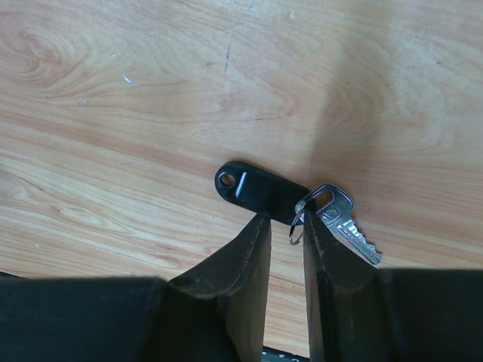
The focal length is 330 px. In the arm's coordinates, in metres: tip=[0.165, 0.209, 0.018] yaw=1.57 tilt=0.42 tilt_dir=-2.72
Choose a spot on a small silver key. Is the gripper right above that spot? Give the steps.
Small silver key: at (333, 213)
Going straight down, the gripper lands at: (276, 212)
Offset right in the image ≈ 0.027 m
Offset up in the image ≈ 0.002 m
Image right, in the arm's axes = (cos(yaw), sin(yaw)) = (cos(1.57), sin(1.57)) = (0.001, 1.000)
Image up, in the arm's axes = (-sin(yaw), cos(yaw)) = (-1.000, 0.001)
Move = offset right · image right + offset up · image up = 0.027 · (0.001, 1.000) + 0.002 · (-1.000, 0.001) = (-0.002, 0.027) m
Target = tip + move = (0.165, 0.209) + (-0.002, 0.027) = (0.163, 0.236) m
Distance to move = √((-0.002)² + 0.027²) = 0.027 m
Lined up (within 0.02 m)? 0.027 ≥ 0.02, so no
